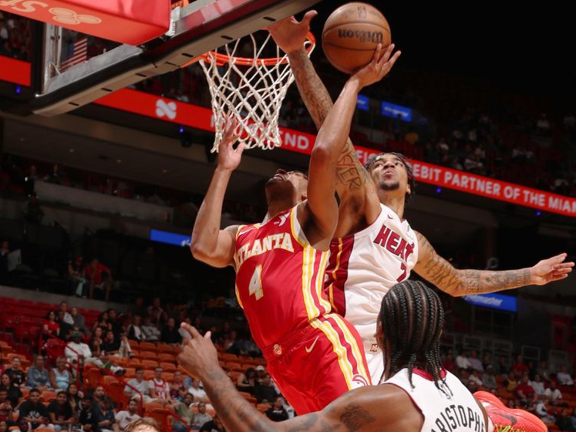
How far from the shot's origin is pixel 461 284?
18.1 feet

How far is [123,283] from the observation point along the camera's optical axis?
1858cm

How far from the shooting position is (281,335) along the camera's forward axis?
4.14m

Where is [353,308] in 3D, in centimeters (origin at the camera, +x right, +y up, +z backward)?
(32, -46, -459)

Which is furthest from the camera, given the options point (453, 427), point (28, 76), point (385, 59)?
point (28, 76)

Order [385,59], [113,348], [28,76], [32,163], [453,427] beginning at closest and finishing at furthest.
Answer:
[453,427] → [385,59] → [113,348] → [28,76] → [32,163]

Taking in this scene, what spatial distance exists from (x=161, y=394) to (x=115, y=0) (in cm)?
900

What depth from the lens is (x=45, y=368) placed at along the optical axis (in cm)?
1260

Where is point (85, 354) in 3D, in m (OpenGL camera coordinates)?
(-2.92, -2.00, -13.38)

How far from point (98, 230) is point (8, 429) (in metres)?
9.93

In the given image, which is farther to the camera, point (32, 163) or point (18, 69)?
point (32, 163)

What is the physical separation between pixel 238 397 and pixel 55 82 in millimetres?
3072

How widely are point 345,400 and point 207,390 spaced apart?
38 centimetres

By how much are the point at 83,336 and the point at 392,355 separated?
12.1m

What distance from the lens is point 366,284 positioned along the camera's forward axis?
4632 mm

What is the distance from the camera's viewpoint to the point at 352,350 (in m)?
4.03

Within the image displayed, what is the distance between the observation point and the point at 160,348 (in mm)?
15442

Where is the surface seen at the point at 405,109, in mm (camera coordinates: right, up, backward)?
(3028, 2741, -23790)

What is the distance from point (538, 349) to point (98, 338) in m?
12.7

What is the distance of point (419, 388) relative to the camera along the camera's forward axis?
2563 mm

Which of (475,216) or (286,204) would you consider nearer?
(286,204)

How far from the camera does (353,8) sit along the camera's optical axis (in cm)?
436

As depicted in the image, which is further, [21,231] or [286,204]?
[21,231]
